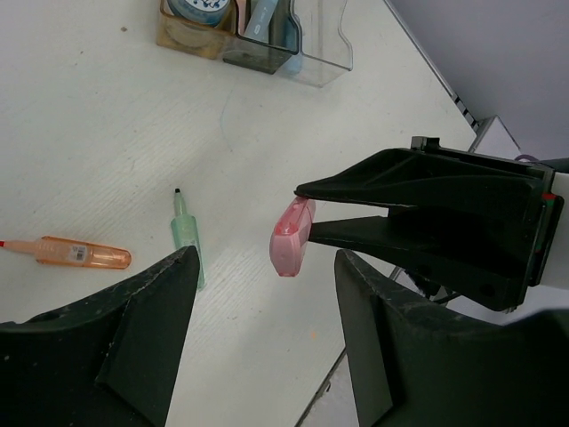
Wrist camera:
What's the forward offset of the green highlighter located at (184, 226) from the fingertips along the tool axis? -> 6.2 inches
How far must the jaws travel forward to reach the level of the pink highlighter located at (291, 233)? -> 0.5 inches
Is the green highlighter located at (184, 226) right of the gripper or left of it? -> left
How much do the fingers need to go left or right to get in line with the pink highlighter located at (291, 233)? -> right: 0.4 inches
